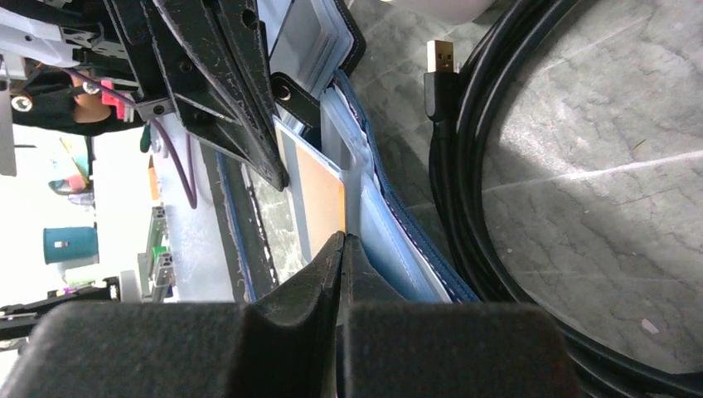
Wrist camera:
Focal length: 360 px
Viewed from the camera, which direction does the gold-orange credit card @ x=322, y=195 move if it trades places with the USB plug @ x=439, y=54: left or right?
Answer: Right.
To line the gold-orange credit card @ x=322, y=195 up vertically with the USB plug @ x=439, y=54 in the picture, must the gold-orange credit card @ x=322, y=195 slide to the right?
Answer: Yes.
